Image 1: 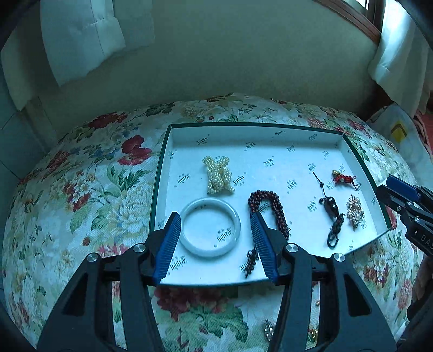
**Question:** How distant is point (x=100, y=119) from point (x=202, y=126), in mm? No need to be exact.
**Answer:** Roughly 316 millimetres

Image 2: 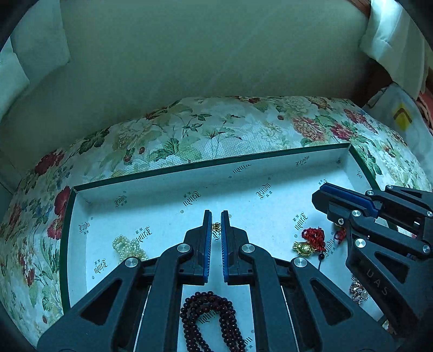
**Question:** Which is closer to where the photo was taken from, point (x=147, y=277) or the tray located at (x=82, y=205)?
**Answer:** Point (x=147, y=277)

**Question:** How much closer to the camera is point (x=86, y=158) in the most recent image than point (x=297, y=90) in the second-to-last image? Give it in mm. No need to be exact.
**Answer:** 233 millimetres

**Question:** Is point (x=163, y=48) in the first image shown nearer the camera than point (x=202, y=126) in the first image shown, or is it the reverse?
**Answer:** Point (x=202, y=126) in the first image shown

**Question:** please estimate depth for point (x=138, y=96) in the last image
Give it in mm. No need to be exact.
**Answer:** Roughly 294 millimetres

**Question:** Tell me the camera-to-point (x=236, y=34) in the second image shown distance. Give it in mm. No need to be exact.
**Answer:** Roughly 248 millimetres

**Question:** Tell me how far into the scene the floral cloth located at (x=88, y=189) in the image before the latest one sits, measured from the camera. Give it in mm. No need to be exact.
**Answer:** Roughly 205 millimetres

